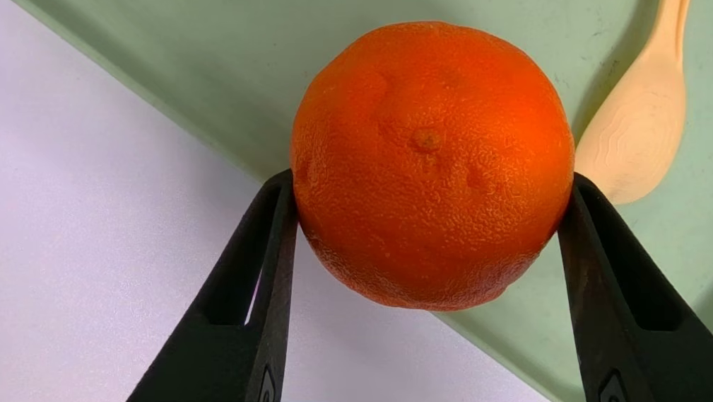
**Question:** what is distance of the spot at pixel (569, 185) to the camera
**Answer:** In this image, the depth of the spot at pixel (569, 185) is roughly 102 millimetres.

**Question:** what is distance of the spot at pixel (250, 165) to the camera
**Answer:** In this image, the depth of the spot at pixel (250, 165) is roughly 158 millimetres.

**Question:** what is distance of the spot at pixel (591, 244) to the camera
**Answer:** In this image, the depth of the spot at pixel (591, 244) is roughly 92 millimetres.

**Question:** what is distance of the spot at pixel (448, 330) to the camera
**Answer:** In this image, the depth of the spot at pixel (448, 330) is roughly 181 millimetres.

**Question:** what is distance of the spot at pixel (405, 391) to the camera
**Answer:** In this image, the depth of the spot at pixel (405, 391) is roughly 183 millimetres.

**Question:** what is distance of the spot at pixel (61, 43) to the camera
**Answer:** In this image, the depth of the spot at pixel (61, 43) is roughly 150 millimetres.

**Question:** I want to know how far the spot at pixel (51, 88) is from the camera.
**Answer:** Measured from the camera, the spot at pixel (51, 88) is 152 millimetres away.

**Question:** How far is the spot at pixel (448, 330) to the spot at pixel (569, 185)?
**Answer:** A string stretched from the spot at pixel (448, 330) to the spot at pixel (569, 185) would measure 97 millimetres.

